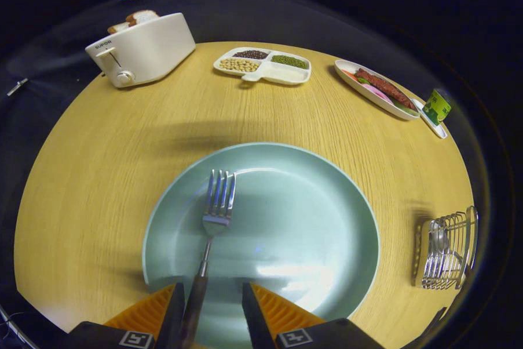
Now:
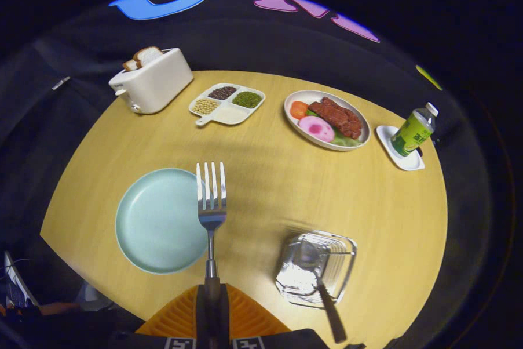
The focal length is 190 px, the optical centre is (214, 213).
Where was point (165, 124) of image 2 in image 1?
[178, 91]
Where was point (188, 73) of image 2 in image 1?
[191, 41]
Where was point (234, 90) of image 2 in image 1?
[264, 53]
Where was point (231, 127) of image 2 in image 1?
[292, 88]
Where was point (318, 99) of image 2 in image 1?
[356, 70]
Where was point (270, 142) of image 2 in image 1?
[349, 107]
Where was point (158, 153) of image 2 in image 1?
[188, 125]
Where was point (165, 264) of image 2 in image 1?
hidden
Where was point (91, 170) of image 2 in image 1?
[63, 180]
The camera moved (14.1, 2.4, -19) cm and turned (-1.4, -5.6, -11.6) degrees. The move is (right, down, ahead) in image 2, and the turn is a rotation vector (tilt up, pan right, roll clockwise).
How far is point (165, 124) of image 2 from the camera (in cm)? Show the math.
Same point in image 1: (178, 91)
Lens distortion: too large to triangulate
Depth by eye ≈ 42.7 cm
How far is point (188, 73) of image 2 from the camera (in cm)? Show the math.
Same point in image 1: (191, 41)
Lens distortion: too large to triangulate
Depth by eye ≈ 42.3 cm
